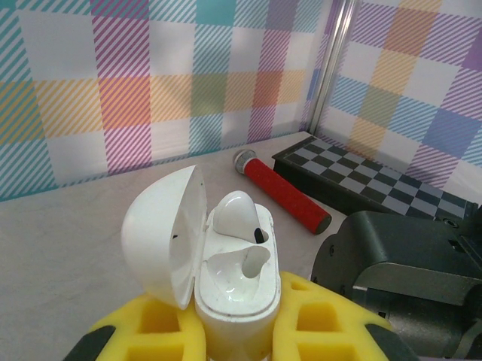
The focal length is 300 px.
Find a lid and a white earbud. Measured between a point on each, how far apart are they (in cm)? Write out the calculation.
Lid: pixel (163, 227), depth ≈ 6.1 cm
White earbud: pixel (235, 219), depth ≈ 8.2 cm
Difference across the image ≈ 1.5 cm
Depth difference = 8.2 - 6.1 = 2.1 cm
Distance = √(difference across the image² + depth difference²) = √(1.5² + 2.1²) = 2.6 cm
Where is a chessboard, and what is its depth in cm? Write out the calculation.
Location: (352, 183)
Opposite edges: (277, 153), (434, 218)
Apparent span = √((434 - 277)² + (218 - 153)²) = 170 px
Actual span ≈ 29.8 cm
Depth = focal length × actual span / apparent span = 300 × 29.8 / 170 = 52.6 cm
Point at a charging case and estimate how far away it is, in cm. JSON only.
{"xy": [176, 255], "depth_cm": 6.2}
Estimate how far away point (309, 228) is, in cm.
47.0
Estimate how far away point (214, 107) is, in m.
0.642
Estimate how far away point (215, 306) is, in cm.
6.2
